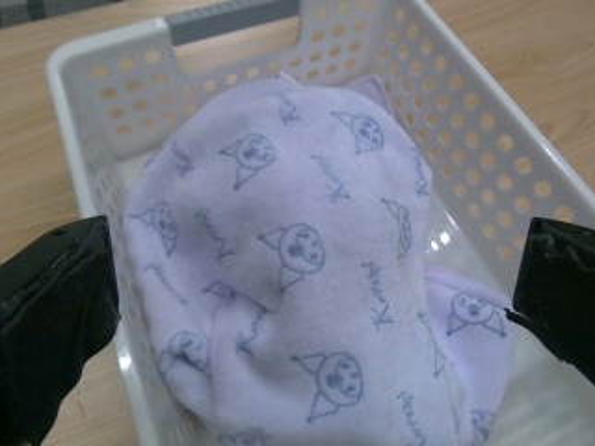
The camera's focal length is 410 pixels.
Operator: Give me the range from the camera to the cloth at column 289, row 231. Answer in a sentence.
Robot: The z-distance from the camera to the cloth at column 289, row 231 is 164 mm.
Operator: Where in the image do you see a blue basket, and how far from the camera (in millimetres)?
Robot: I can't spot any blue basket.
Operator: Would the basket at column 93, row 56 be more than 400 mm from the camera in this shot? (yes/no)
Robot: No
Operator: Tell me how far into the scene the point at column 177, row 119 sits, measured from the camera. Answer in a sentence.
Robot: From where the picture was taken, the point at column 177, row 119 is about 261 mm away.
